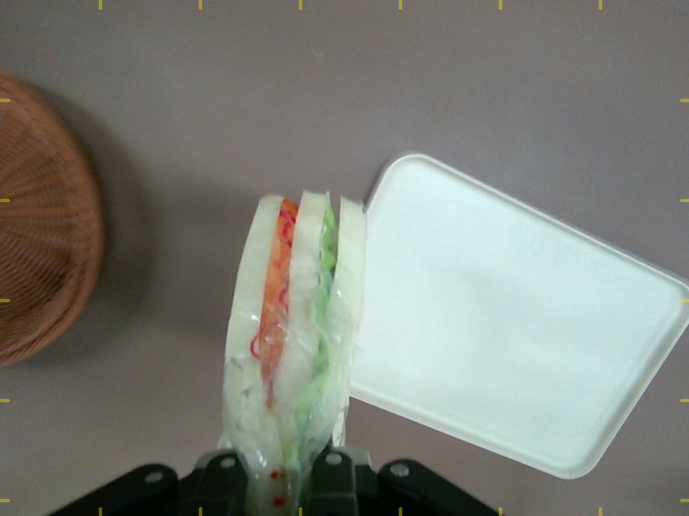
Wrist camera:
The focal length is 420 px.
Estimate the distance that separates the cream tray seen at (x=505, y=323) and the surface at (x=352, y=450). 376 millimetres
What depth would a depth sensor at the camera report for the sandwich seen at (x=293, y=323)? 136 millimetres
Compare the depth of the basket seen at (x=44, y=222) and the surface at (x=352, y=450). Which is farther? The basket seen at (x=44, y=222)
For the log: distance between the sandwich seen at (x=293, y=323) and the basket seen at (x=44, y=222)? 392 millimetres
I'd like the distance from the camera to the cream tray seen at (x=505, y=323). 457 millimetres
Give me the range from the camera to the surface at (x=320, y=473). 108 millimetres
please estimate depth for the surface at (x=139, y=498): 96 millimetres
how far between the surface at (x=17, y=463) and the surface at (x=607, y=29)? 778 millimetres
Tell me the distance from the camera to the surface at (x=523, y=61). 404 millimetres
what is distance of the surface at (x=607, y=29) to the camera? 401 millimetres
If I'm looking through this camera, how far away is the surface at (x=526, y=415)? 483 millimetres
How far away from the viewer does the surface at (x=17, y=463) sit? 476 millimetres
